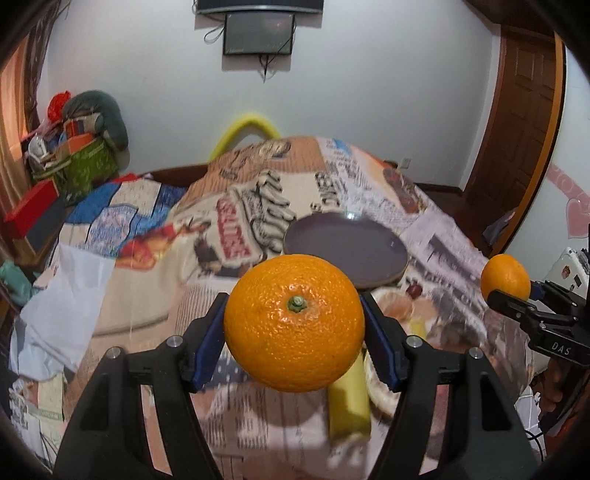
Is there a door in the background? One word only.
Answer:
Yes
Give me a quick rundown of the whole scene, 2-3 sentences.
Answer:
A gripper in the foreground has an orange between its jaws, and another black gripper on the right is also holding an orange. Behind them is a surface covered in newspaper- and food-print fabric with a dark gray plate on it. The room has pale walls, a brown wooden door on the right and a pile of colorful items on the left.
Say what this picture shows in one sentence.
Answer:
A black gripper holds an orange over a cloth-covered surface with a gray plate on it, while a second gripper at the right holds another orange.
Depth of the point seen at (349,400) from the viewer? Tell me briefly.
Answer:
Estimated at 0.155 meters.
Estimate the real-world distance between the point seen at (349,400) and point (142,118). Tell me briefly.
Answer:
Close to 1.687 meters.
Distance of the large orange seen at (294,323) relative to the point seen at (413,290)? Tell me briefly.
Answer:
Estimated: 0.262 meters.
